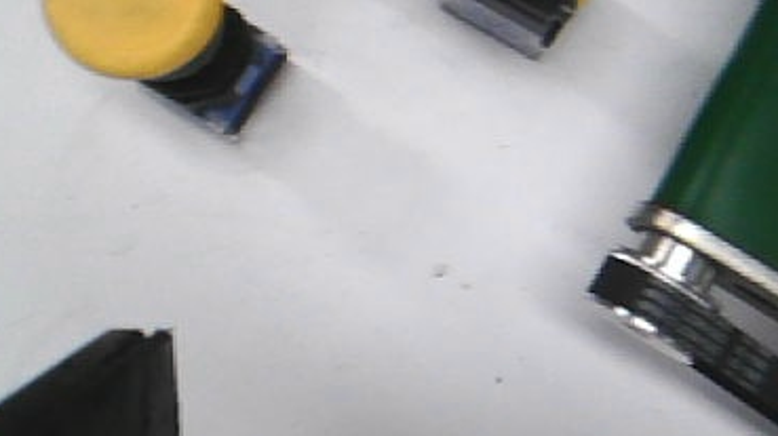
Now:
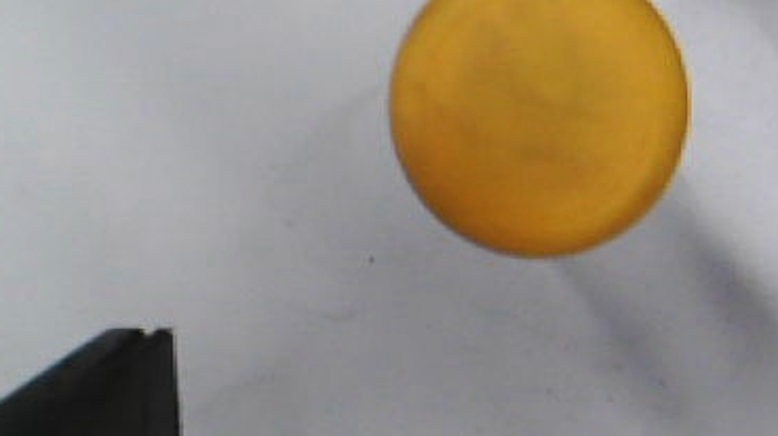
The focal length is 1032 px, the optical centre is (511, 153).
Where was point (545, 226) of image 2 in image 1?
[147, 50]
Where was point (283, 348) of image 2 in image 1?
[88, 289]
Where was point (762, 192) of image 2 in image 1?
[392, 88]
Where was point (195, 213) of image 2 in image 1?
[5, 214]
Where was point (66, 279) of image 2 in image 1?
out of view
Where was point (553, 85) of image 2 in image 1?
out of view
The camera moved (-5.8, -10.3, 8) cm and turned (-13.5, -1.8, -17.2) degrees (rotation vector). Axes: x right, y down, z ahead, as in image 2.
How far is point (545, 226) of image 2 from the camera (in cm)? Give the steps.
Same point in image 1: (147, 50)
Lens distortion: small
Corrected for the turn = (147, 50) rotated by (13.5, 1.8, 17.2) degrees = (247, -307)
Shift in y = -307 − 226 = -533 px
Pixels from centre = -307 − 153 = -460 px
Depth = (focal length × move down − pixels from centre × move ahead) ÷ shift = (1032 × (-10.3) − (-460) × 8) ÷ (-533) = (-10629.6 − (-3680)) ÷ (-533) = -6949.6 ÷ (-533) = 13.0 cm
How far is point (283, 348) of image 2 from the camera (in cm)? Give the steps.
Same point in image 1: (88, 289)
Lens distortion: small
Corrected for the turn = (88, 289) rotated by (13.5, 1.8, 17.2) degrees = (136, -78)
Shift in y = -78 − 348 = -426 px
Pixels from centre = -78 − 153 = -231 px
Depth = (focal length × move down − pixels from centre × move ahead) ÷ shift = (1032 × (-10.3) − (-231) × 8) ÷ (-426) = (-10629.6 − (-1848)) ÷ (-426) = -8781.6 ÷ (-426) = 20.6 cm
